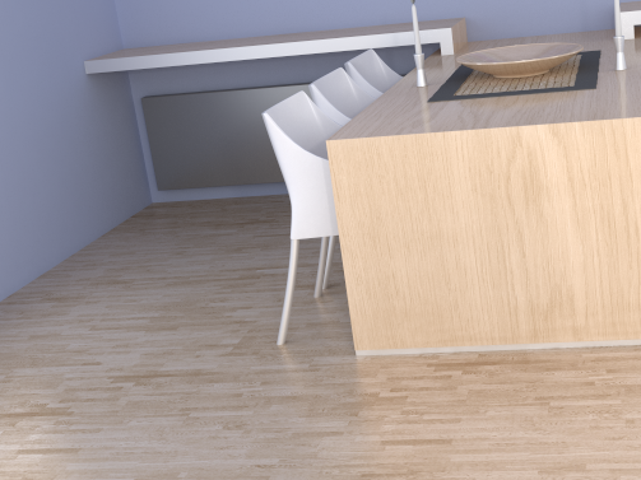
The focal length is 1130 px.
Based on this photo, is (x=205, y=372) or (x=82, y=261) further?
(x=82, y=261)

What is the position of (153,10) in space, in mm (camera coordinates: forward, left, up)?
(6012, 856, 1188)

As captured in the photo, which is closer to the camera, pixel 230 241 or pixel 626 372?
pixel 626 372

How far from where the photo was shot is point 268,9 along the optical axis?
5850 millimetres

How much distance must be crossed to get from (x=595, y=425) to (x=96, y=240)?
3.33 metres

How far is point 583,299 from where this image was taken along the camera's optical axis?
11.3 feet

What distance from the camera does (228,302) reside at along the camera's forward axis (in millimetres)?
4433

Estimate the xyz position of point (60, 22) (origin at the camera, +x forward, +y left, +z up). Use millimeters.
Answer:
(5499, 1211, 1023)

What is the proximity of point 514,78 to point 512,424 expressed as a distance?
167 centimetres

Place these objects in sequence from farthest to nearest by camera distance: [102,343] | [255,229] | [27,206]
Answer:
[255,229] → [27,206] → [102,343]

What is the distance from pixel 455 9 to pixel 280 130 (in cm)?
220

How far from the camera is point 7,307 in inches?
188

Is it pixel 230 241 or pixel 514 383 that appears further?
pixel 230 241

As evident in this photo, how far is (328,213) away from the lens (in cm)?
374

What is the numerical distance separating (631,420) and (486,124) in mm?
1021

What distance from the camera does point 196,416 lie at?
3.41 meters

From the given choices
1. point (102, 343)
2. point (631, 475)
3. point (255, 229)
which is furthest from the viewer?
point (255, 229)

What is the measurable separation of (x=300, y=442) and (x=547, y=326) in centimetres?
89

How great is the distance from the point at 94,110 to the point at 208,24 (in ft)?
2.41

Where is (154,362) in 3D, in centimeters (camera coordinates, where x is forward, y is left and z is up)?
(391, 56, -42)

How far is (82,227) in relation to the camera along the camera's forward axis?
5.57m

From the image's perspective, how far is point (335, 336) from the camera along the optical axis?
12.8 ft

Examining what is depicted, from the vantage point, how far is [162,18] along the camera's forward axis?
6010 mm
